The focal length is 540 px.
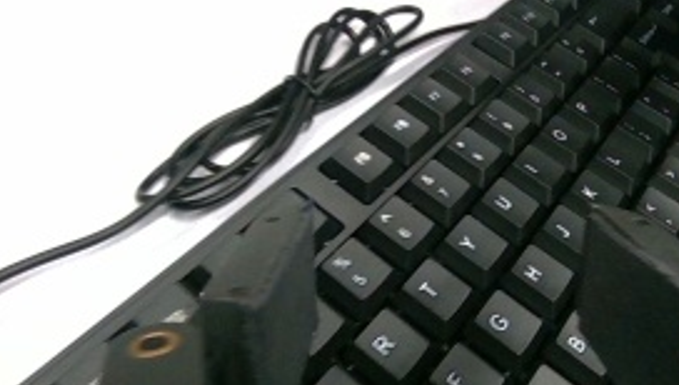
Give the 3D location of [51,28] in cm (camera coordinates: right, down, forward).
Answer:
(-10.8, -6.2, 21.8)

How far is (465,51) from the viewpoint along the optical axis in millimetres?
197

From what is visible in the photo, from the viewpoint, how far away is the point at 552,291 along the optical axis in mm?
137

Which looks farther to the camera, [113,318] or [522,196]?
[522,196]

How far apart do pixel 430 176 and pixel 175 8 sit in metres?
0.138

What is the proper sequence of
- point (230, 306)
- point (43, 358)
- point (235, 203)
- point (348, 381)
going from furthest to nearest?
point (235, 203) → point (43, 358) → point (348, 381) → point (230, 306)

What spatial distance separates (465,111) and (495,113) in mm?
10

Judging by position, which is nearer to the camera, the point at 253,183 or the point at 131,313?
the point at 131,313

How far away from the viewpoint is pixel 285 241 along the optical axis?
0.273 feet

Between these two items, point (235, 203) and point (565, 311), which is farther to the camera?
point (235, 203)

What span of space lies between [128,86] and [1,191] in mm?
54

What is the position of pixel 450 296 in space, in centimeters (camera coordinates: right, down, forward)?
(2.8, 2.6, 13.4)

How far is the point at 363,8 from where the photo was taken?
0.223 metres

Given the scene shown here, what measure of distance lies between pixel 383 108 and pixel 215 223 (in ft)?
0.208

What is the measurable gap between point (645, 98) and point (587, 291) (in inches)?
5.15

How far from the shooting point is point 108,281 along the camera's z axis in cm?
15.4

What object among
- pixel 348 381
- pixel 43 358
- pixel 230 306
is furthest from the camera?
pixel 43 358

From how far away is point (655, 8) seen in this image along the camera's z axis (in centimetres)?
22.6

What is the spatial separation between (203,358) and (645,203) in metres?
0.146

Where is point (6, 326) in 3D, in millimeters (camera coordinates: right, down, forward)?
(-84, 34, 145)

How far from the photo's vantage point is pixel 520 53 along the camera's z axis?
0.197 metres

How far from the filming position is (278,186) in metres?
0.155

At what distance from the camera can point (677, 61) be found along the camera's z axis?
0.204m
